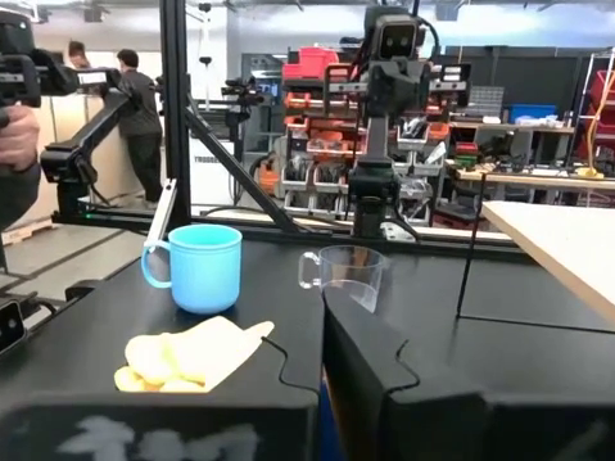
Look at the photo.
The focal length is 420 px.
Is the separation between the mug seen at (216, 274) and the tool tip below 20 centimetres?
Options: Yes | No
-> No
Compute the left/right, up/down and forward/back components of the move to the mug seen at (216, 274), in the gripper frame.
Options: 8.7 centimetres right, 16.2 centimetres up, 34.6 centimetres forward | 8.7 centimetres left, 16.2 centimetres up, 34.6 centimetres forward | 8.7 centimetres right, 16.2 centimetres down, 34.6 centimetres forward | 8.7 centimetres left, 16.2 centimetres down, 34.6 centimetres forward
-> 8.7 centimetres left, 16.2 centimetres down, 34.6 centimetres forward
